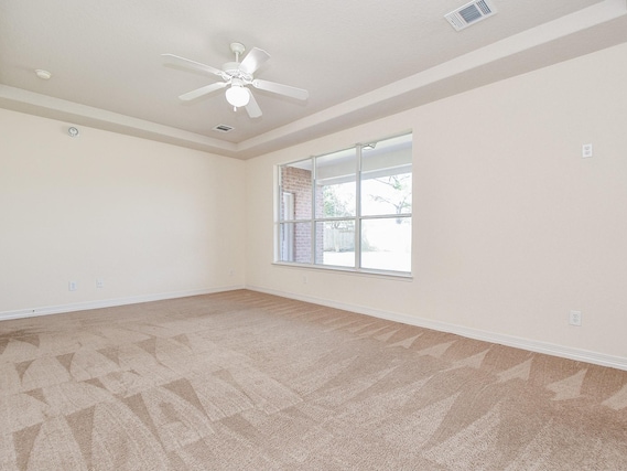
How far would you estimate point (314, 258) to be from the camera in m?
5.28

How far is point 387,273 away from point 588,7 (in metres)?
3.09

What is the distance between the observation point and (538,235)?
2934 millimetres

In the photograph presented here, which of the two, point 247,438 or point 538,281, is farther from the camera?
point 538,281

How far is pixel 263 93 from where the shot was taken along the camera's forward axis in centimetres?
381

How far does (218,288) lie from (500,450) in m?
5.31

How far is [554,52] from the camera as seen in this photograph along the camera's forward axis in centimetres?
265

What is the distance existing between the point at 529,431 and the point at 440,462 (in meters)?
0.64

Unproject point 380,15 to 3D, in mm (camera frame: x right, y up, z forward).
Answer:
(536, 1746, 2482)

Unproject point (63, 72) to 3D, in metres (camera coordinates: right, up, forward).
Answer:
(-2.66, 1.73, 3.33)

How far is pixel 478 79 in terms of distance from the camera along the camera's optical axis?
3128 mm

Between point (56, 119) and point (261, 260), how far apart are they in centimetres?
374

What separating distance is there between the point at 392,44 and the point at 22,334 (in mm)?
4840

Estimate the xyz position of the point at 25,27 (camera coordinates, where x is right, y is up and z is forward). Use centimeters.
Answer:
(-241, 174, 262)

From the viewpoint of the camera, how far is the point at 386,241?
430 centimetres

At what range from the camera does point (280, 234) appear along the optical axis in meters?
5.92

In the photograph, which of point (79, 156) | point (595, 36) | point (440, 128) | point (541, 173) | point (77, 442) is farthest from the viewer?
point (79, 156)

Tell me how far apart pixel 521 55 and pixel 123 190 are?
5.37 meters

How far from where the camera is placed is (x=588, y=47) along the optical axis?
258 centimetres

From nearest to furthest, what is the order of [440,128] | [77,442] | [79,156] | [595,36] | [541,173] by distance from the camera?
[77,442] → [595,36] → [541,173] → [440,128] → [79,156]

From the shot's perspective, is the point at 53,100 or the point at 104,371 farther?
the point at 53,100

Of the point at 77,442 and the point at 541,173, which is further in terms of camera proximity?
the point at 541,173

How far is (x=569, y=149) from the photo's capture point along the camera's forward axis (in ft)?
9.11
